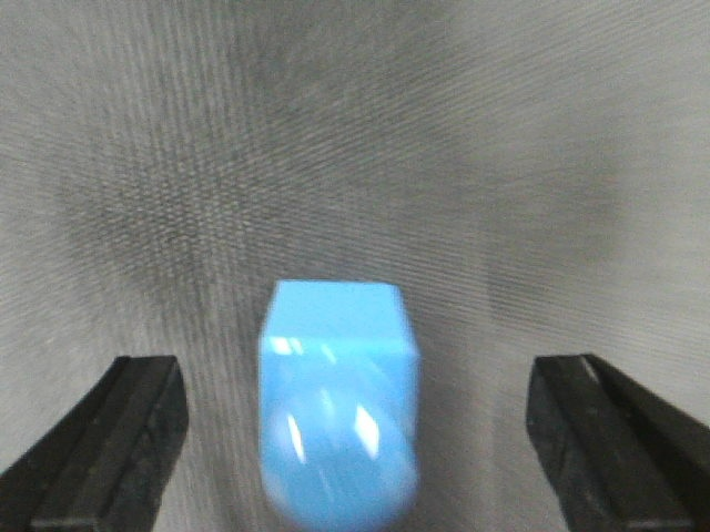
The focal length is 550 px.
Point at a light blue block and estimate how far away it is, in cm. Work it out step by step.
Pixel: (338, 355)
Opposite edges: (260, 406), (415, 406)
Apparent size = 415 - 260 = 155 px
Real size ~ 3.3 cm
Depth = focal length * real size / apparent size = 550 * 3.3 / 155 = 11.7 cm
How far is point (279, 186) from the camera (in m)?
0.139
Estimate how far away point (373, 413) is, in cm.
10.3
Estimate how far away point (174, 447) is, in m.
0.103
